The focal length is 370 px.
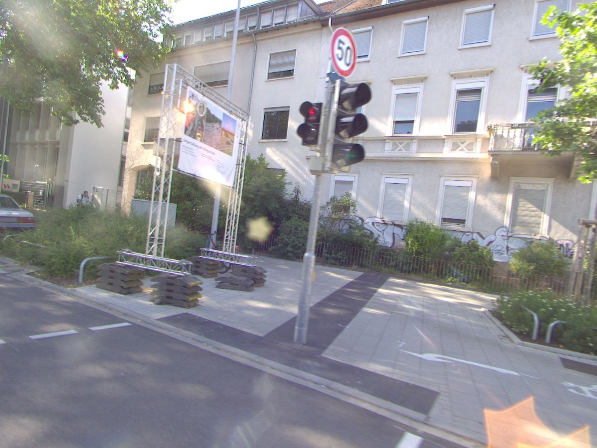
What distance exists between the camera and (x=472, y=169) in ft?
48.7

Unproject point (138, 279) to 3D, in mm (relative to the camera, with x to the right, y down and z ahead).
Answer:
(-2913, 981, 6713)

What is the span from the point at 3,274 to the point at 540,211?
16163 millimetres

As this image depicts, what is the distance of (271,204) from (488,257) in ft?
26.8

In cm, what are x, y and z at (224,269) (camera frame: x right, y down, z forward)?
(-213, 127, 1063)

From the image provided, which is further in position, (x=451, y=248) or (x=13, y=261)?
(x=451, y=248)

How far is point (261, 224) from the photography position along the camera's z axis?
14.5 m

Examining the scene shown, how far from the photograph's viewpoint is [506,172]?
1423 centimetres

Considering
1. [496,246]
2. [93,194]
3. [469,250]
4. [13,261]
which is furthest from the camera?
[93,194]

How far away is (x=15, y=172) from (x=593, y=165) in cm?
4204

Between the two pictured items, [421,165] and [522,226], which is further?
[421,165]

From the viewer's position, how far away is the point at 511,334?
21.8 feet

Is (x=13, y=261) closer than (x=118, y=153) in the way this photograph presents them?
Yes

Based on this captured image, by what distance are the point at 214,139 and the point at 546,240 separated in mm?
12222

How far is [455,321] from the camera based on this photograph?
24.1 ft

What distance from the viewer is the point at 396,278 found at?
13.0 m

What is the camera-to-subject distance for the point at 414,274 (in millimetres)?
13836

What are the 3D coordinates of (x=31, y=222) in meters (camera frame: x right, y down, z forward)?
(-8.47, -0.03, 11.76)

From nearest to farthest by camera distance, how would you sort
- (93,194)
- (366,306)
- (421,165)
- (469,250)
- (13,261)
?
(366,306) → (13,261) → (469,250) → (421,165) → (93,194)

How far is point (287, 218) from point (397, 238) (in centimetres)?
496

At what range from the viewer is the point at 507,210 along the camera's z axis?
14.1m

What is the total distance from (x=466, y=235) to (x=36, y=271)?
14177 mm

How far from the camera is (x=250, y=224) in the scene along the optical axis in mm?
14581
